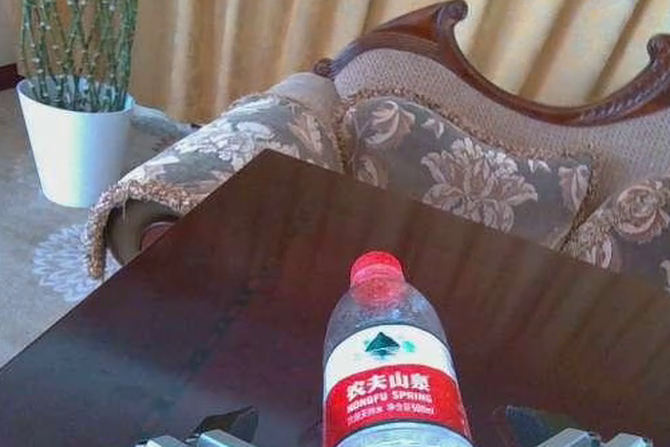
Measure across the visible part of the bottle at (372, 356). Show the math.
Real size ≈ 5.9 cm
Edges: (324, 356), (450, 356)
Apparent size = 450 − 324 = 126 px
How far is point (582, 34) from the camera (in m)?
1.856
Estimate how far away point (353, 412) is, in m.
0.212
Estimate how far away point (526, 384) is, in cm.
33.0
